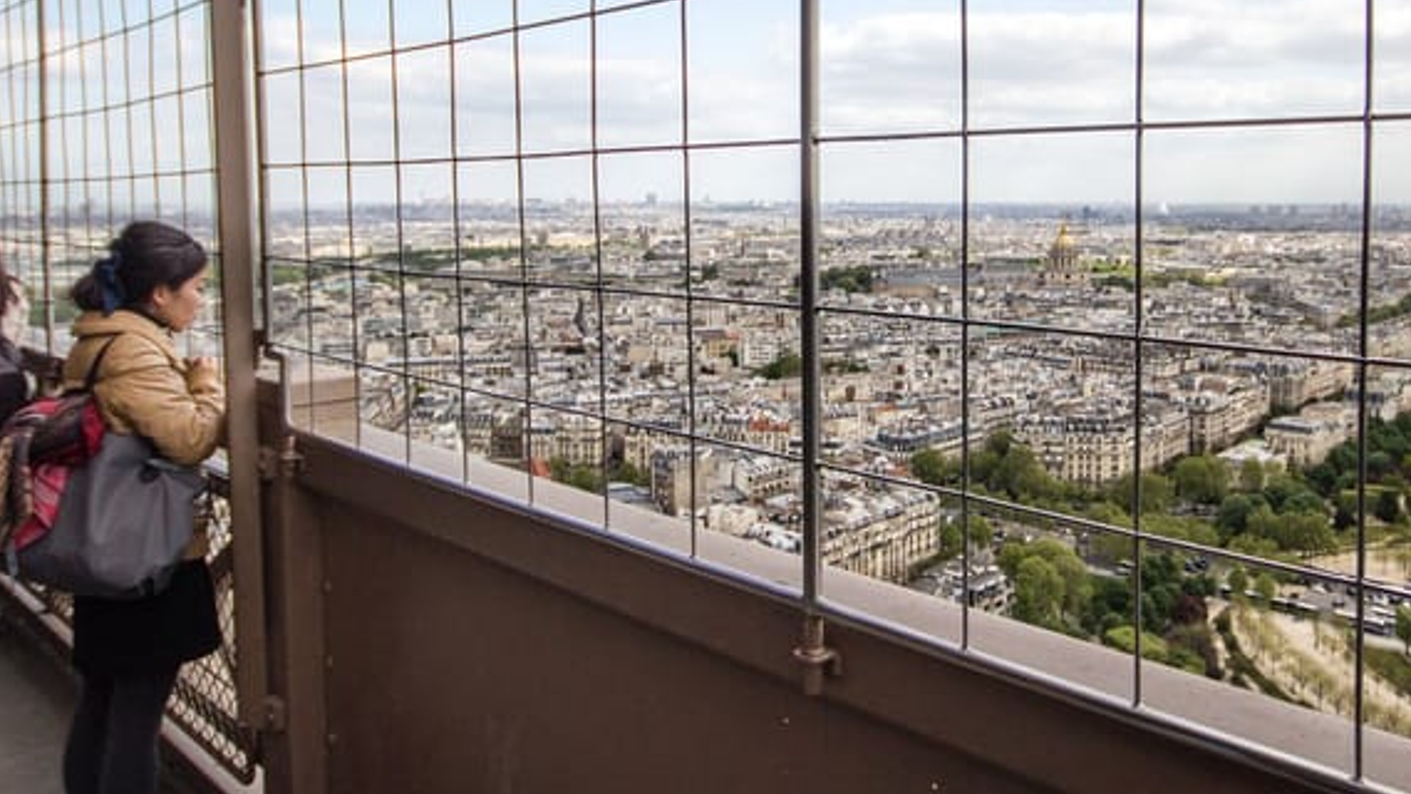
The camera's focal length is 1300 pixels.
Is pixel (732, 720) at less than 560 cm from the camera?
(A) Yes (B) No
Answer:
A
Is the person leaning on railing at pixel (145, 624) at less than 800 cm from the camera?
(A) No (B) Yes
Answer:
B
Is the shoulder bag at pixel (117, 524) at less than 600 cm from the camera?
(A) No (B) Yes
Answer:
B
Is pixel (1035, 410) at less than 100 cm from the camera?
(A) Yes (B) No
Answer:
B
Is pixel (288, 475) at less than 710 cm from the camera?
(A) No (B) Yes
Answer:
B
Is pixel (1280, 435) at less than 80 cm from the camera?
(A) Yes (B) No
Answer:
B
